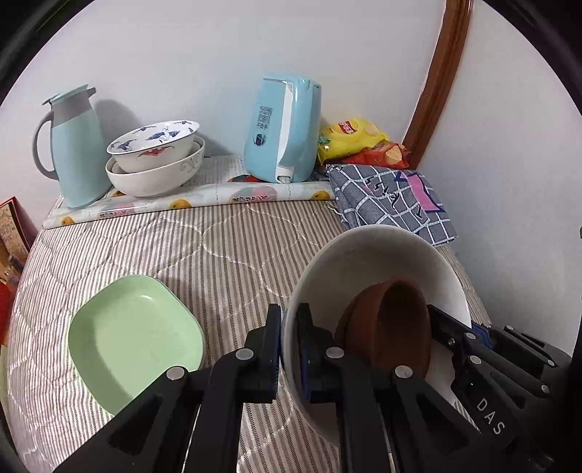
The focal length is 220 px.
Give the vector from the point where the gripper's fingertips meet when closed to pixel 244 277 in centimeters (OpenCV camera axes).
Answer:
(-5.4, -0.4, 15.3)

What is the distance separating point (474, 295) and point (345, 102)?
53.3 cm

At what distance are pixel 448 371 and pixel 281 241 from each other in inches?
10.74

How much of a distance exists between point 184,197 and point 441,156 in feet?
2.171

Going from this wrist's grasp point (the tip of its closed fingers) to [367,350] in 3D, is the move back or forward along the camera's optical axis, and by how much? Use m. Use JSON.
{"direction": "back", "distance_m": 0.042}

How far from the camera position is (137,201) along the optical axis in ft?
1.015

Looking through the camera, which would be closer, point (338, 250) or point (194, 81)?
point (338, 250)

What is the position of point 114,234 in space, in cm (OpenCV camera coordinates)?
(-28.4, -3.1, 28.4)

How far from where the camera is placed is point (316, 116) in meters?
0.348

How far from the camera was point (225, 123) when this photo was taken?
1.391 feet

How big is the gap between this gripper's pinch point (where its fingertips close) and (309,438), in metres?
0.162

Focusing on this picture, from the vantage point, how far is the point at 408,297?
0.387 feet

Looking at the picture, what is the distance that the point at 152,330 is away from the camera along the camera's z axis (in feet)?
0.669

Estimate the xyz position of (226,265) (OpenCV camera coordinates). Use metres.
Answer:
(-0.081, 0.016, 0.289)

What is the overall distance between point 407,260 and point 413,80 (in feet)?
2.051

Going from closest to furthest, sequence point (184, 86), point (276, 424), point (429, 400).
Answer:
point (429, 400) → point (276, 424) → point (184, 86)

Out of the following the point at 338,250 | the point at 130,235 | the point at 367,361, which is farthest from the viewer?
the point at 130,235

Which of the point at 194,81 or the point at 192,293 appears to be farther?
the point at 194,81

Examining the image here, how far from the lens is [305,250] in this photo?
329 millimetres

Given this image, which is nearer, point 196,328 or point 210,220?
point 196,328

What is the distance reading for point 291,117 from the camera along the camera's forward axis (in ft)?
0.906

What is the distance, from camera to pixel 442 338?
106 millimetres

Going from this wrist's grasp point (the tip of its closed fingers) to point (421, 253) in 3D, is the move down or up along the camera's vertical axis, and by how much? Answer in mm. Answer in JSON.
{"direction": "up", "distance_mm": 34}

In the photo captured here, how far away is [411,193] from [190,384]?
0.471 metres

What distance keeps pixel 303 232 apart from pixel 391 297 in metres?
0.243

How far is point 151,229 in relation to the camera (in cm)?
30.4

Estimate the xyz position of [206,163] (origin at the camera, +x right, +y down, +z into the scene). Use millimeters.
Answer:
(-180, -198, 442)
